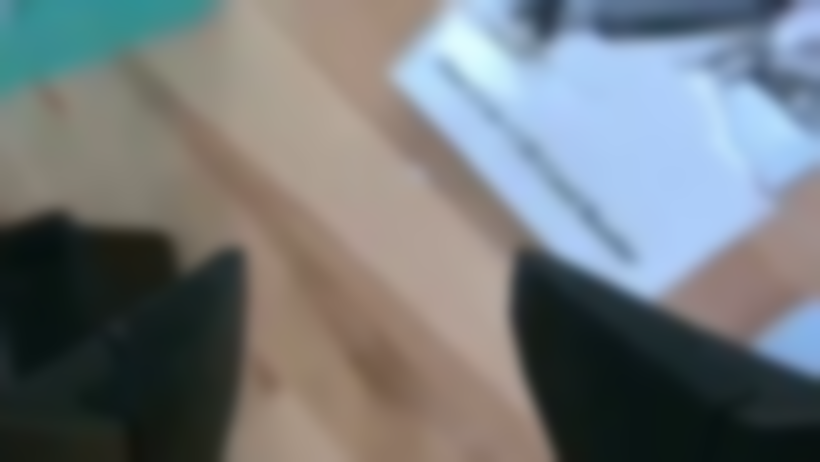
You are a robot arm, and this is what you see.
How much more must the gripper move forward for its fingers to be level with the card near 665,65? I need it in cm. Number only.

4

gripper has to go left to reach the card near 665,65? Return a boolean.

False

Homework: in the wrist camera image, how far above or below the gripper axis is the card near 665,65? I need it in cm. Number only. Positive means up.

+3

